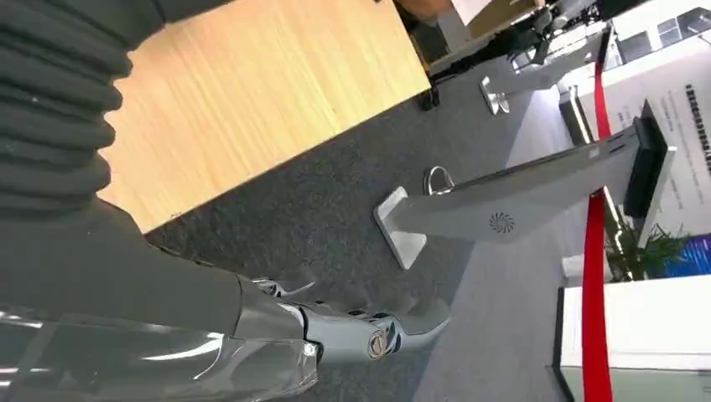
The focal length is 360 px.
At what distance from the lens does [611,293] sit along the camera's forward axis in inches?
120.60

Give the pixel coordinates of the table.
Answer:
(252, 91)

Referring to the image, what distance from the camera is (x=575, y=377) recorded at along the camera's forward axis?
267.3 cm
